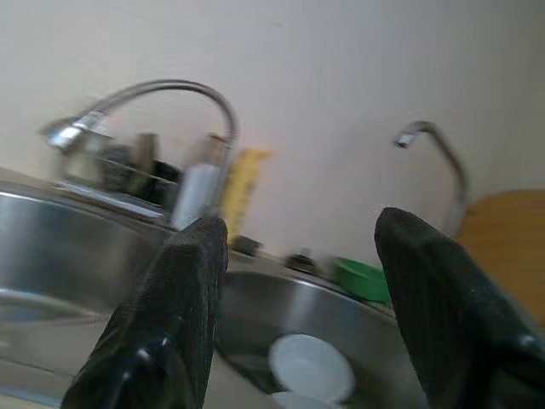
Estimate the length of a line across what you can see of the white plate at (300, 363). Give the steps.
True span: about 15.3 cm
Endpoints: (269, 352), (354, 382)
Span in pixels = sqrt((354 - 269)^2 + (382 - 352)^2) = 90 px
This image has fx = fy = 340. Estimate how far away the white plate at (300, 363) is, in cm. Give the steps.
Distance from the camera = focal length * true span / span in pixels = 340 * 15.3 / 90 = 57.8 cm
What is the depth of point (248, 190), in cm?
65.5
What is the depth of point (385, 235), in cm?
9.3
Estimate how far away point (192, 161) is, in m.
0.67
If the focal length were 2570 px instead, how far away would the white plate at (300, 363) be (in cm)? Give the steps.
Distance from the camera = focal length * true span / span in pixels = 2570 * 15.3 / 90 = 436.9 cm
